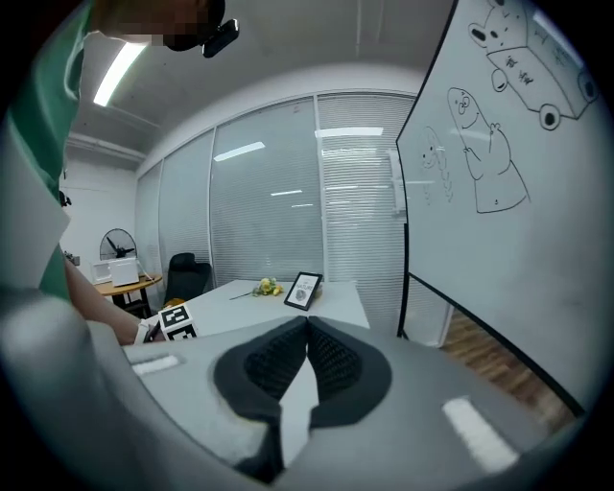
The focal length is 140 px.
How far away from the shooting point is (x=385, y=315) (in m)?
1.015

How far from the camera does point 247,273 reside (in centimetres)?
120.2

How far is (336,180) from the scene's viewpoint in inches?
40.08

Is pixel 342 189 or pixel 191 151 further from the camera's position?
pixel 191 151

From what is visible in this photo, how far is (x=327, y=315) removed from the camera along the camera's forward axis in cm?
60.6

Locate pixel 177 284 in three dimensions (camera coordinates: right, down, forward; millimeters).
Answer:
(-1243, 376, 1097)

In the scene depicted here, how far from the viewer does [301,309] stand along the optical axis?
2.187 feet

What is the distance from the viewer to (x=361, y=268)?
1031mm

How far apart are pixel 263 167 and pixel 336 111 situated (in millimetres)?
802

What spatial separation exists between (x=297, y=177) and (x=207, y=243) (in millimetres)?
1055

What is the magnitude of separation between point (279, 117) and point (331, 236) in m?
1.185

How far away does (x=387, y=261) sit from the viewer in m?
0.993

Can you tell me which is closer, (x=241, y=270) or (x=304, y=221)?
(x=304, y=221)

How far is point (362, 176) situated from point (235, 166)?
3.633 feet

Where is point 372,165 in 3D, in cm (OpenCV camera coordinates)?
(49.5, -60.5, 96.0)

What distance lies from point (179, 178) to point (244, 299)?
1697mm

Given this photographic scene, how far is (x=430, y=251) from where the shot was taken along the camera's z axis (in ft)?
1.858

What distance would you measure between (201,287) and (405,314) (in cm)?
169.5

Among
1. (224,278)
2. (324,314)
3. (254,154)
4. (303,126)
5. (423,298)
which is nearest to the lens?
(324,314)

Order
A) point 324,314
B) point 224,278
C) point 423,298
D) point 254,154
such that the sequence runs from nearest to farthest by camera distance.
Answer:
point 324,314
point 423,298
point 254,154
point 224,278

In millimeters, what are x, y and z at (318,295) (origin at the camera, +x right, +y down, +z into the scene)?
(63, 294, 813)

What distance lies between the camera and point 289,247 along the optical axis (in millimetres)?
1116

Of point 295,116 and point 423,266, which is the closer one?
point 423,266
